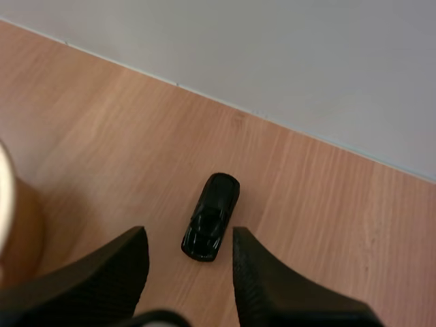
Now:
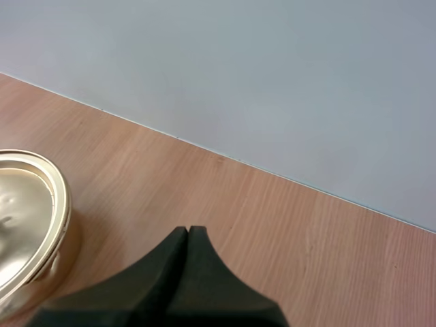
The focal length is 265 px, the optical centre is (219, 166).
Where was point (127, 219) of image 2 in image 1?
[112, 202]
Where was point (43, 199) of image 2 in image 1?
out of view
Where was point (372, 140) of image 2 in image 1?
out of view
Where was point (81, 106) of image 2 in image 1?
[35, 37]
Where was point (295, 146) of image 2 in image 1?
[365, 96]
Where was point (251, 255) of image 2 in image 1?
[293, 252]
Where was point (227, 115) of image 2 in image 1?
[264, 46]
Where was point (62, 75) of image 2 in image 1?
out of view
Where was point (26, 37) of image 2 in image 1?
out of view
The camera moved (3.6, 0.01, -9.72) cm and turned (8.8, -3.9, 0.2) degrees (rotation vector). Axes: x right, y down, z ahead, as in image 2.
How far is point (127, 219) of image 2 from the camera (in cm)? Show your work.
Match in image 1: (112, 202)
Lens distortion: small
With the camera's turn undone = (112, 202) rotated by (-8.8, 3.9, -0.2) degrees = (130, 244)
Disparity in y = 244 - 219 = 25 px
Pixels from centre = 244 - 166 = 78 px
Depth = (focal length * move down - pixels from centre * move ahead) / disparity = (265 * 0.01 - 78 * (-9.72)) / 25 = (2.65 - (-758.16)) / 25 = 760.81 / 25 = 30.4 cm
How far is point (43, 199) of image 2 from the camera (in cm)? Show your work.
Match in image 1: out of view, so can't triangulate
Estimated depth ~ 25.2 cm
